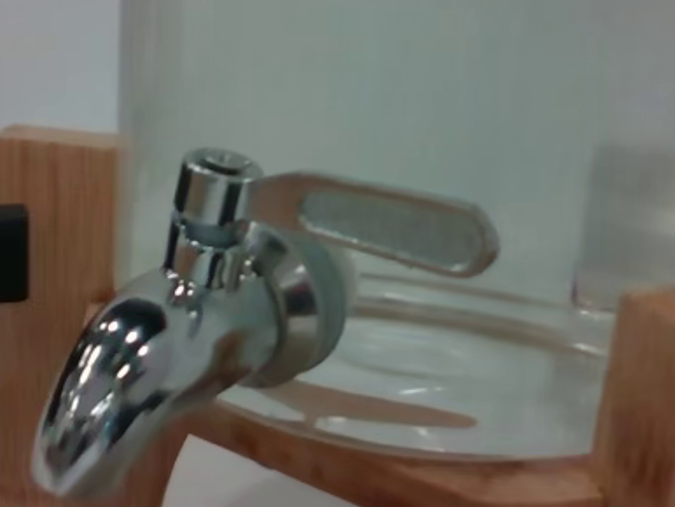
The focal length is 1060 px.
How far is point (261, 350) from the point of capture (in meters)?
0.198

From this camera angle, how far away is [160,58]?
22.1 centimetres

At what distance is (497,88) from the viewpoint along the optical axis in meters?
0.196

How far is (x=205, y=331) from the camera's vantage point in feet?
0.608

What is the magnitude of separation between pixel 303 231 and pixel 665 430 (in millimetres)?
77

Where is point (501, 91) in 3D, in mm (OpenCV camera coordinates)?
(30, -30, 197)

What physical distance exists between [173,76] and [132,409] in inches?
2.93

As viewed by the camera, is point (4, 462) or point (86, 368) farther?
point (4, 462)

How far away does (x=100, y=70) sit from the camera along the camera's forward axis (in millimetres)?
593

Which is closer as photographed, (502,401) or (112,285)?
(502,401)

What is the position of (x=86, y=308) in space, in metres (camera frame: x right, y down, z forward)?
(-0.066, 0.014, 0.278)

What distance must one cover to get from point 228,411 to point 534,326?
68 millimetres

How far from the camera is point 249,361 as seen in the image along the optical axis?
196mm

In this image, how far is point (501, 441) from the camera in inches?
8.57

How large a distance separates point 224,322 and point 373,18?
0.062 metres

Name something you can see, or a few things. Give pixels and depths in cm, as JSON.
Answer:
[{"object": "faucet", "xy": [180, 329], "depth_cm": 18.3}]

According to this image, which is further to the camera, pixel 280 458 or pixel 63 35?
pixel 63 35

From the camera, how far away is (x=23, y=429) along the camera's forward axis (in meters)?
0.291
